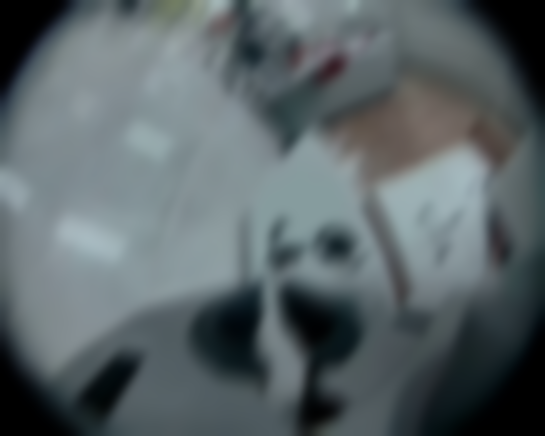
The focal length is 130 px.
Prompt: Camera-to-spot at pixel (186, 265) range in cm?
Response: Depth: 15 cm.

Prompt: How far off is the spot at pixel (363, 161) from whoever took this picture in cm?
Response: The spot at pixel (363, 161) sits about 84 cm away.

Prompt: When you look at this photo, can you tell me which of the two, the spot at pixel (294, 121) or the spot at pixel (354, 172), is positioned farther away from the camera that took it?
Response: The spot at pixel (294, 121).

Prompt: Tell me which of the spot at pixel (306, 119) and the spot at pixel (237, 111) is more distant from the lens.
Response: The spot at pixel (306, 119) is the more distant one.

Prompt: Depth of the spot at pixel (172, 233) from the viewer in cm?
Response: About 15 cm from the camera.

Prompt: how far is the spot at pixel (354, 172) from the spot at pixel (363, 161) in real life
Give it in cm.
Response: roughly 13 cm

